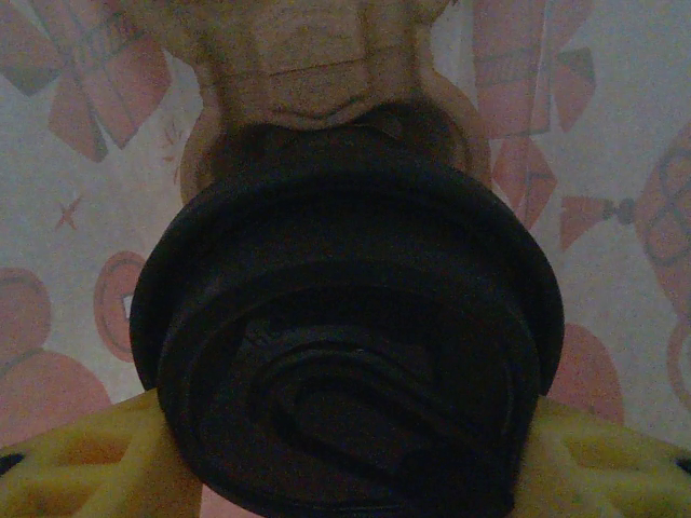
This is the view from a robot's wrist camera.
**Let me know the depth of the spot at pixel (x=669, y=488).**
About 5.7 centimeters.

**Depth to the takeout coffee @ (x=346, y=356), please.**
About 6.7 centimeters.

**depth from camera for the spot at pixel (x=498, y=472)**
About 7.4 centimeters.

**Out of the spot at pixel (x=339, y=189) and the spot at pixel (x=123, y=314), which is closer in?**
The spot at pixel (x=339, y=189).

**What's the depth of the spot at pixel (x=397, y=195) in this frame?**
About 7.1 centimeters.

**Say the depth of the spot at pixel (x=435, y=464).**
About 7.8 centimeters.

